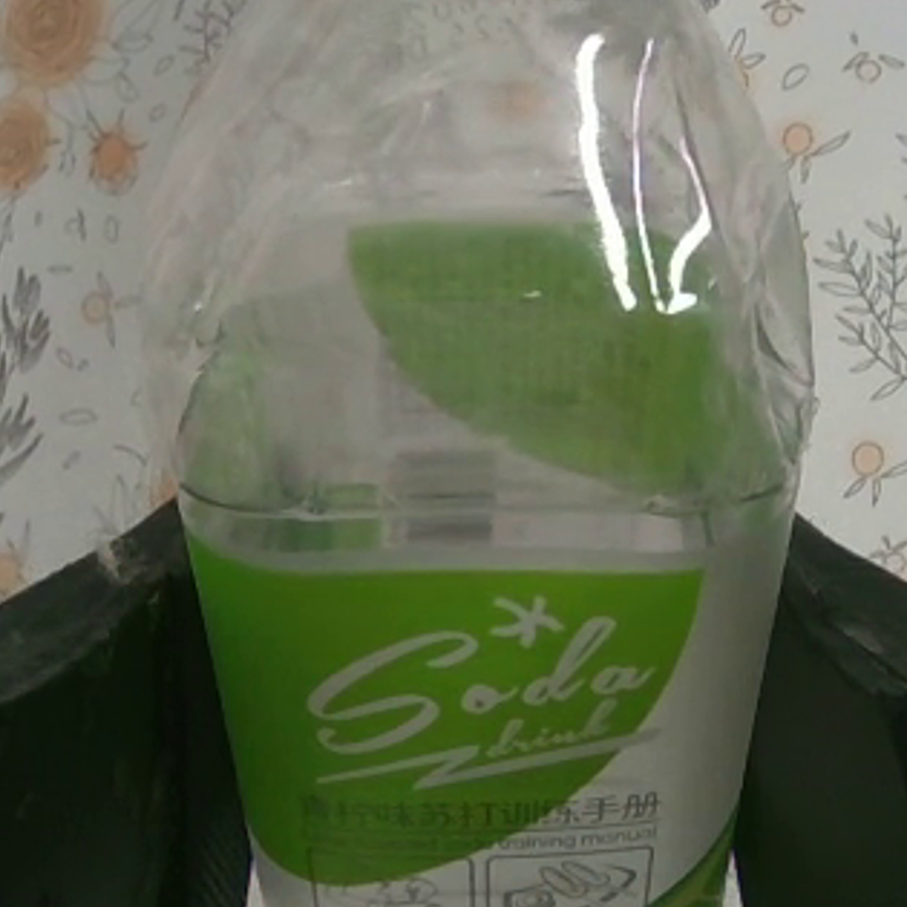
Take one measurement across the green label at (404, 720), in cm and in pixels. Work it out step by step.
True size ≈ 3.7 cm
Endpoints: (225, 710), (650, 735)
Size in the image = √((650 − 225)² + (735 − 710)²) = 426 px
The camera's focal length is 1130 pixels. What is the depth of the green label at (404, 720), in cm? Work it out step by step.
Distance from the camera = focal length × true size / size in the image = 1130 × 3.7 / 426 = 9.8 cm
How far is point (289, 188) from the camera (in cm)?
8.5
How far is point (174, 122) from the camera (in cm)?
35.9
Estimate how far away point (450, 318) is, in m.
0.080
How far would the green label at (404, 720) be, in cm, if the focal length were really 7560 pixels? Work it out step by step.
Distance from the camera = focal length × true size / size in the image = 7560 × 3.7 / 426 = 65.7 cm
